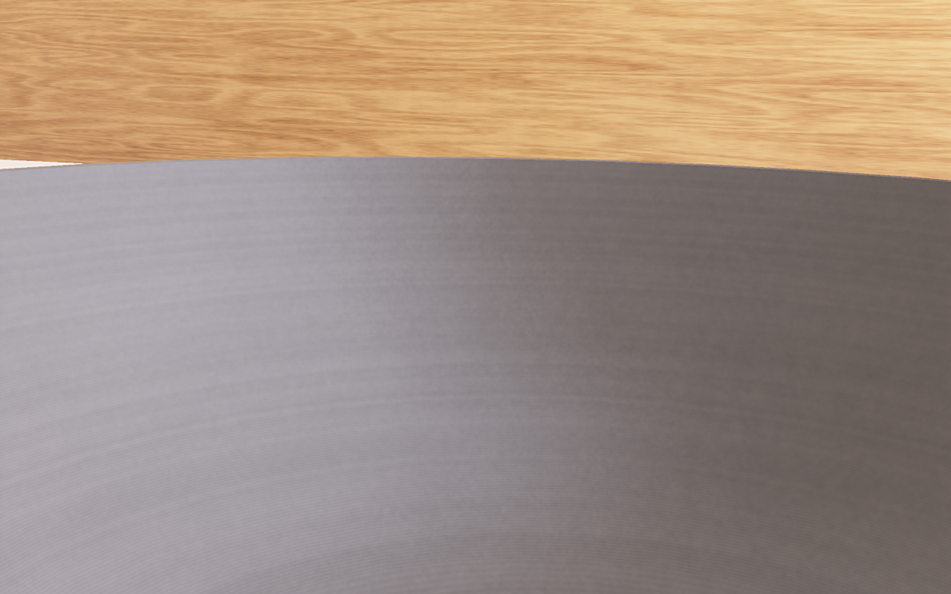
Which has more distance from the camera: the point at (637, 0) or the point at (942, 251)? Format: JSON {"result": "point at (637, 0)"}
How far does the camera sit from the point at (158, 534) in cm? Round it. Format: JSON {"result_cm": 15}
The point at (675, 21) from the point at (158, 534), distance in cm? Round it. Format: JSON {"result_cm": 241}
Determine whether the point at (675, 21) is positioned farther from the camera than the point at (101, 29). Format: JSON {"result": false}
At what distance from the camera does the point at (124, 573) appear in cm? Round it. Format: JSON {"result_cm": 14}
